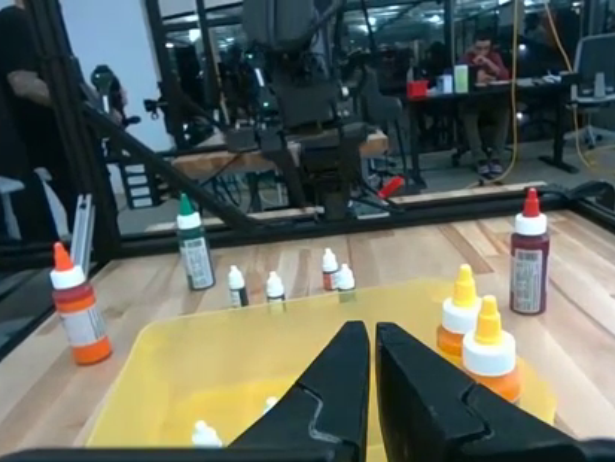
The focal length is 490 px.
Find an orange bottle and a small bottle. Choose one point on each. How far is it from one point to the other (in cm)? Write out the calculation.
Orange bottle: pixel (75, 300), depth ≈ 44.4 cm
Small bottle: pixel (529, 239), depth ≈ 44.4 cm
Offset across the image ≈ 42.1 cm
Depth offset = 44.4 - 44.4 = 0.0 cm
Straight-line distance = √(offset across the image² + depth offset²) = √(42.1² + 0.0²) = 42.1 cm
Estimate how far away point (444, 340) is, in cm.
30.2
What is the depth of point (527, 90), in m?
4.004
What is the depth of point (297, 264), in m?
0.659
